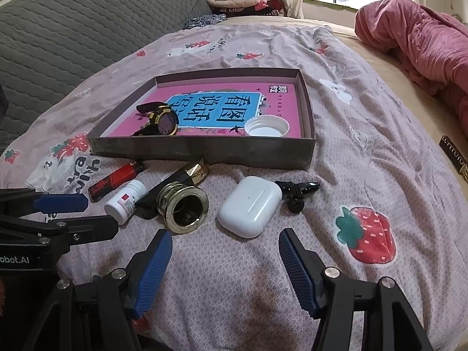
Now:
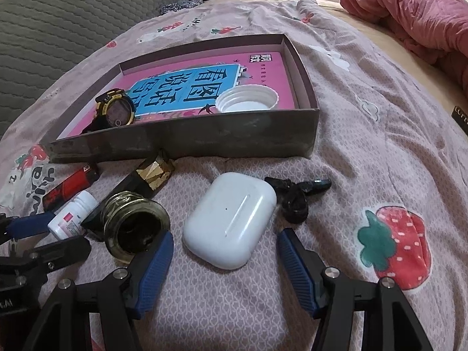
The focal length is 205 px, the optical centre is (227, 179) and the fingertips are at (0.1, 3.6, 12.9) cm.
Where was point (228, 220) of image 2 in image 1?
[249, 205]
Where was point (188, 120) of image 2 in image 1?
[222, 138]
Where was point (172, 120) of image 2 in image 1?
[209, 136]
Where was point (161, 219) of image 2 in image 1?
[204, 203]
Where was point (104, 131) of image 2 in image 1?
[150, 137]
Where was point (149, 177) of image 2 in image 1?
[193, 175]
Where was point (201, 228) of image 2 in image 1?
[231, 210]
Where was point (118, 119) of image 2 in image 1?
[165, 129]
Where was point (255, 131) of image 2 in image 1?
[271, 151]
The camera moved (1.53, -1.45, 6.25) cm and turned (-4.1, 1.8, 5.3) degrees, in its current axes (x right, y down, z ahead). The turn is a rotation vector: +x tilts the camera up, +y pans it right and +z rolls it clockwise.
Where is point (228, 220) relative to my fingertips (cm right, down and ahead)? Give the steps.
Match in image 1: (249, 205)
Lens distortion: small
Without the rotation = (249, 205) rotated by (4.1, -1.8, -5.3) degrees = (244, 188)
Disparity in y = 188 - 220 = -32 px
Pixels from centre = 188 - 179 = 9 px
Depth = (focal length × move down - pixels from centre × move ahead) / disparity = (205 × (-1.45) - 9 × 6.25) / (-32) = (-297.25 - 56.25) / (-32) = -353.5 / (-32) = 11.0 cm
Right of the camera = (x - centre x) × depth / focal length = (228 - 227) × 11.0 / 205 = 0.1 cm
Down from the camera = (y - centre y) × depth / focal length = (220 - 179) × 11.0 / 205 = 2.2 cm
Offset = (right, down, depth) - fingertips = (0.1, 2.2, 11.0) - (0.1, 3.6, 12.9) = (0.0, -1.4, -1.9) cm
Between the fingers? no
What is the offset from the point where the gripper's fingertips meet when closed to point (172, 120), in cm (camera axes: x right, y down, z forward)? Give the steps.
Match in image 1: (209, 136)
Lens distortion: too large to triangulate
Depth ≈ 12.9 cm
Right of the camera ≈ -3.7 cm
Down from the camera ≈ -3.9 cm
Offset = (right, down, depth) - fingertips = (-3.7, -3.9, 12.9) - (0.1, 3.6, 12.9) = (-3.8, -7.5, 0.0) cm
Between the fingers? no
